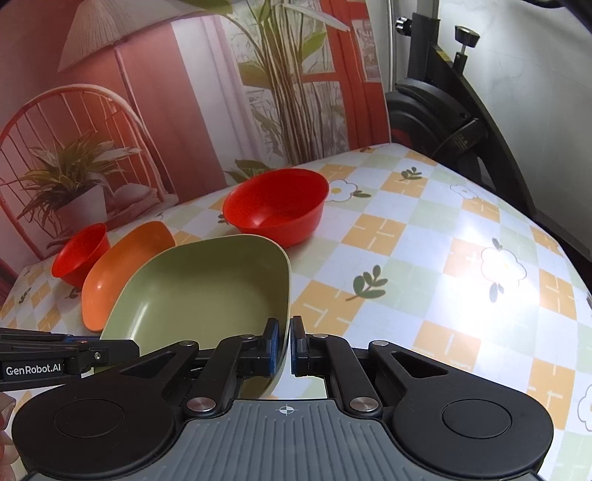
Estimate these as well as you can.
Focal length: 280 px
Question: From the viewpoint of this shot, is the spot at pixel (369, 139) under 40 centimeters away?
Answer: nope

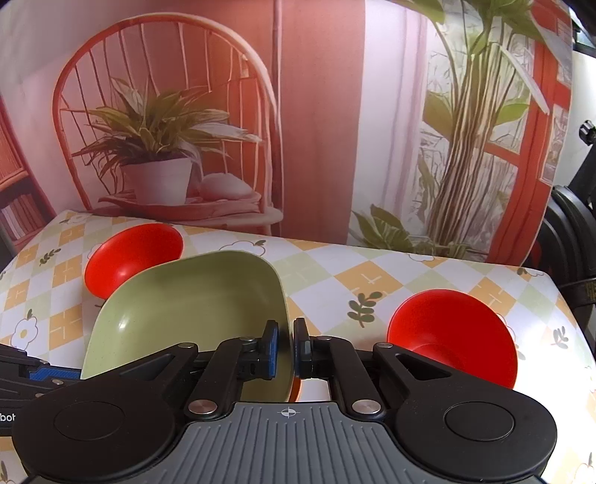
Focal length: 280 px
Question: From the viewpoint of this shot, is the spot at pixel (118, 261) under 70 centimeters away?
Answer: yep

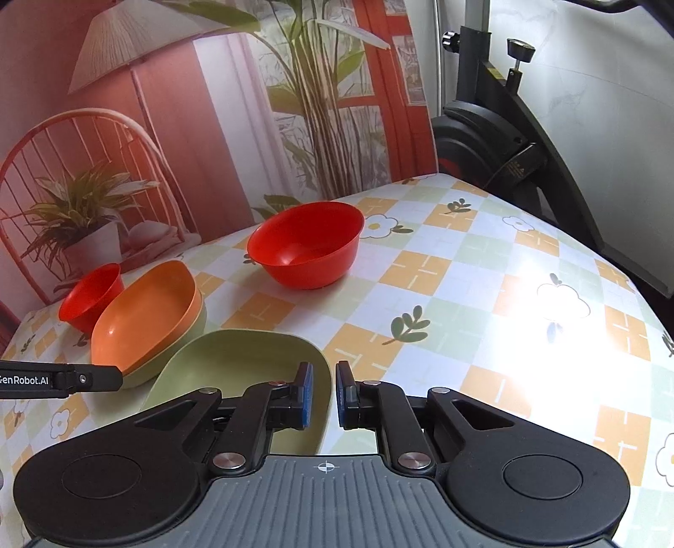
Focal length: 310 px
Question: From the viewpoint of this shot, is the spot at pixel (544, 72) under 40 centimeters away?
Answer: nope

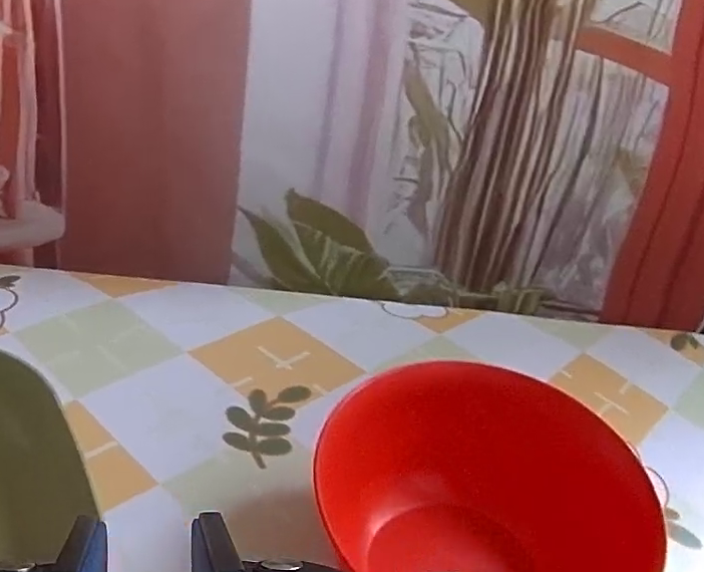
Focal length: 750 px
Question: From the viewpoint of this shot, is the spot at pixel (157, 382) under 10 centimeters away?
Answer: nope

